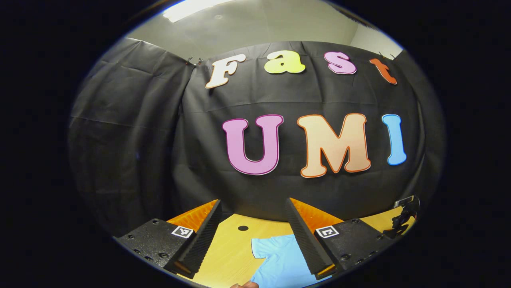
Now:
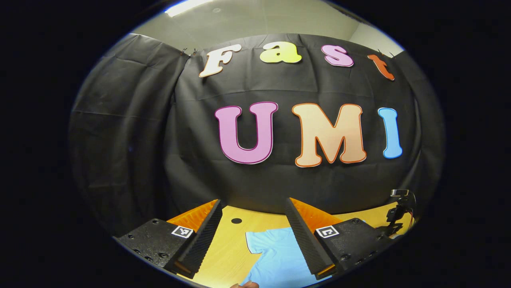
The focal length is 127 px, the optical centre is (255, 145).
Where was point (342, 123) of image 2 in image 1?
[347, 133]
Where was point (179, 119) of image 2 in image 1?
[187, 130]
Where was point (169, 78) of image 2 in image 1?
[175, 88]
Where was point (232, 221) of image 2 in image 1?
[239, 228]
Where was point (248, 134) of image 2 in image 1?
[255, 146]
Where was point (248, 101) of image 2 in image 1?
[254, 113]
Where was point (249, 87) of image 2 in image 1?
[255, 99]
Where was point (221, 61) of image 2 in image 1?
[226, 72]
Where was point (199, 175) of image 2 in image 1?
[207, 185]
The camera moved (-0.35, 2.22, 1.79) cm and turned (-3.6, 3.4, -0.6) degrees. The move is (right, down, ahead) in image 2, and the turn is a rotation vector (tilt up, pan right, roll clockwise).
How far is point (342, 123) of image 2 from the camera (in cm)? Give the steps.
Match in image 1: (347, 133)
Lens distortion: too large to triangulate
Depth ≈ 41.2 cm
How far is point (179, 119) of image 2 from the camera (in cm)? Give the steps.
Match in image 1: (187, 130)
Lens distortion: too large to triangulate
Depth ≈ 64.9 cm
